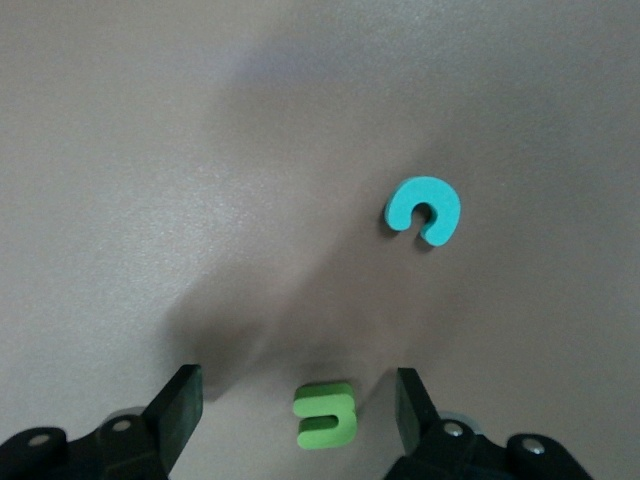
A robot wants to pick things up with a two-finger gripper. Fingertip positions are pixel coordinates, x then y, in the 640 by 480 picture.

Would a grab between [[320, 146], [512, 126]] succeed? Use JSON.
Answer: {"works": false, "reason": "misses"}

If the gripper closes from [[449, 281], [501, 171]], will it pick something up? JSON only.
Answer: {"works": false, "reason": "misses"}

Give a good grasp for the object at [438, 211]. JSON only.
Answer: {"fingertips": [[396, 261], [444, 148]]}

